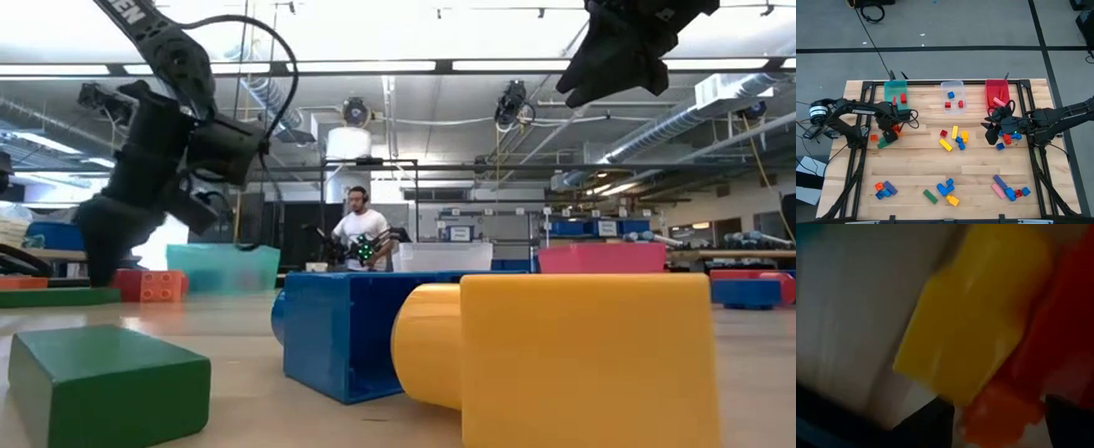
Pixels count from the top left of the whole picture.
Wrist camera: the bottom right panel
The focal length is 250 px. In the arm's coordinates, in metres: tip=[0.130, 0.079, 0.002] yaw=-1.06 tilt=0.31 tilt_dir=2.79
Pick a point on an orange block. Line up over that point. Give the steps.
Orange block: at (997, 425)
Going straight down, the gripper lands at: (1003, 405)
Gap right in the image: about 0.000 m
Gap up in the image: about 0.004 m
Image right, in the arm's axes = (cos(yaw), sin(yaw)) = (cos(-1.06), sin(-1.06)) = (0.489, -0.872)
Image up, in the arm's axes = (-sin(yaw), cos(yaw)) = (0.872, 0.489)
Move = gap right * image right + gap up * image up = 0.000 * (0.489, -0.872) + 0.004 * (0.872, 0.489) = (0.003, 0.002) m
Goal = tip + move = (0.130, 0.079) + (0.003, 0.002) = (0.133, 0.081) m
Length of the move = sqrt(0.003^2 + 0.002^2) = 0.004 m
Lined up before the move (within 0.02 m)? 0.004 < 0.02, so yes
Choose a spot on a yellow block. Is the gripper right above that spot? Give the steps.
Yellow block: at (972, 312)
Going straight down, the gripper lands at: (1003, 405)
Gap right in the image: about -0.009 m
Gap up in the image: about 0.047 m
Image right, in the arm's axes = (cos(yaw), sin(yaw)) = (cos(-1.06), sin(-1.06)) = (0.489, -0.872)
Image up, in the arm's axes = (-sin(yaw), cos(yaw)) = (0.872, 0.489)
Move = gap right * image right + gap up * image up = -0.009 * (0.489, -0.872) + 0.047 * (0.872, 0.489) = (0.037, 0.031) m
Goal = tip + move = (0.130, 0.079) + (0.037, 0.031) = (0.167, 0.110) m
Length of the move = sqrt(0.037^2 + 0.031^2) = 0.048 m
Lined up (within 0.02 m)? 0.048 >= 0.02, so no
